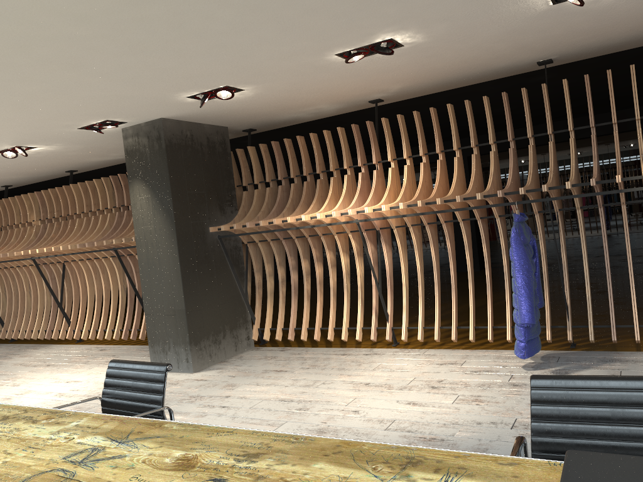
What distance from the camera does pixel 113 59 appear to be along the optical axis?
3.94 metres

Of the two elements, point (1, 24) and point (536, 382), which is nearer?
point (536, 382)

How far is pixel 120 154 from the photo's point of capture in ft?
26.4

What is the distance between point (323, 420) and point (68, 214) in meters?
6.59

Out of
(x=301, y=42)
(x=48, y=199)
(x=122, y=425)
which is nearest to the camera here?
(x=122, y=425)

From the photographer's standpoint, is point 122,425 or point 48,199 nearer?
point 122,425

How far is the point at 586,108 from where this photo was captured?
989cm

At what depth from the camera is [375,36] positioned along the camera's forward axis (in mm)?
4112

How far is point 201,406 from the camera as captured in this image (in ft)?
15.8

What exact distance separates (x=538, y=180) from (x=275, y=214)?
2.95 meters

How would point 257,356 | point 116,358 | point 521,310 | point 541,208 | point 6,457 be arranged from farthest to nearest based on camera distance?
1. point 116,358
2. point 257,356
3. point 541,208
4. point 521,310
5. point 6,457

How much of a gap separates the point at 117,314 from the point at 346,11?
10.2 meters

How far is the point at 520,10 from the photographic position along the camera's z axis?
3.91 meters

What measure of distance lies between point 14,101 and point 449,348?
185 inches

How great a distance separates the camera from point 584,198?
37.3 feet

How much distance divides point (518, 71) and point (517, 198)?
139 cm

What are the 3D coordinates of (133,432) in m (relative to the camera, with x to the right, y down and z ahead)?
(-0.72, 0.77, 2.12)

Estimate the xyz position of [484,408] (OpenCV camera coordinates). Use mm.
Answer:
(1168, 1268, 3991)

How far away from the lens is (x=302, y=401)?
4.63m

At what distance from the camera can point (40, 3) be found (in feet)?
9.58

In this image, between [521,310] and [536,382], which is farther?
[521,310]

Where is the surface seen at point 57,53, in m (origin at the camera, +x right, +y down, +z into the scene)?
(-1.75, -1.18, 3.69)

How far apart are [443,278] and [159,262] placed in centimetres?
704
